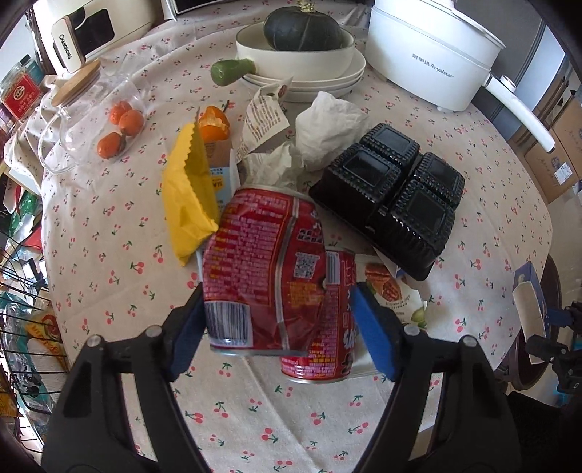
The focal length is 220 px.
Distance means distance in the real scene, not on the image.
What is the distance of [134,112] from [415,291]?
38.8cm

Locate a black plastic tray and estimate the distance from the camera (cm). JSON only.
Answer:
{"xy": [396, 193], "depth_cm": 14.5}

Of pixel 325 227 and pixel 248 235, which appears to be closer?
pixel 248 235

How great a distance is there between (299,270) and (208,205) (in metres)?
0.05

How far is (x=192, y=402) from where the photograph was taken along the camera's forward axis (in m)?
0.14

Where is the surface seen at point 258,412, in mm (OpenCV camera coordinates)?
(-18, 149, 136)

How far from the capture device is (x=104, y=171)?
225 millimetres

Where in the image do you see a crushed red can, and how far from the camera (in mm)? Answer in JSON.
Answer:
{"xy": [262, 269], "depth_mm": 101}

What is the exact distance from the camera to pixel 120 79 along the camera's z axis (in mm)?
230

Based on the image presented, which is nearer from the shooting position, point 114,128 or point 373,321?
point 373,321

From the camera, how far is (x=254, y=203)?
0.10 m

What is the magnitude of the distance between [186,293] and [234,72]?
0.22 metres

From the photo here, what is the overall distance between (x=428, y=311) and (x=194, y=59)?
47.1 centimetres

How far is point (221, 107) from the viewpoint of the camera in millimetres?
247

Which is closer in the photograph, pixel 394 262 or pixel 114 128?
pixel 394 262

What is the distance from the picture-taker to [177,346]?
0.07 metres

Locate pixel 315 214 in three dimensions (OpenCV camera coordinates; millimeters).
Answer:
(18, -7, 113)

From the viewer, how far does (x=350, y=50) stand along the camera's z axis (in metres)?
0.19

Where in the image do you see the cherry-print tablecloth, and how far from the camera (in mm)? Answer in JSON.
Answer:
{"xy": [109, 226], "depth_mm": 196}

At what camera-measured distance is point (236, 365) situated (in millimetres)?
151

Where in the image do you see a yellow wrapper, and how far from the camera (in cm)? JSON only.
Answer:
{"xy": [187, 203], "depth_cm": 9.7}
